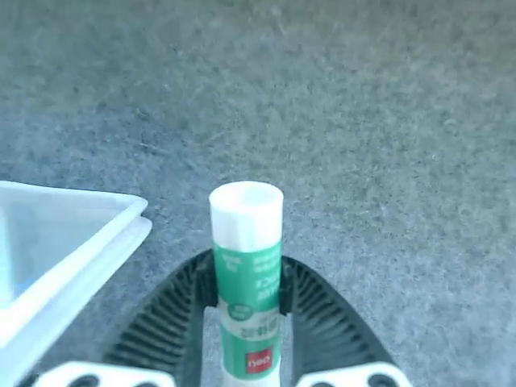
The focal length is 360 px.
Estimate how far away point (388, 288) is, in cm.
24.7
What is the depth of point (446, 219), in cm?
25.6
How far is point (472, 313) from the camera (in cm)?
24.0
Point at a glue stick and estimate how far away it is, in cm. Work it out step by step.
Location: (255, 273)
Endpoints: (218, 284), (279, 284)
Size in pixels = 279 - 218 = 61 px
Actual size ≈ 2.0 cm
Depth = focal length * actual size / size in pixels = 360 * 2.0 / 61 = 11.8 cm
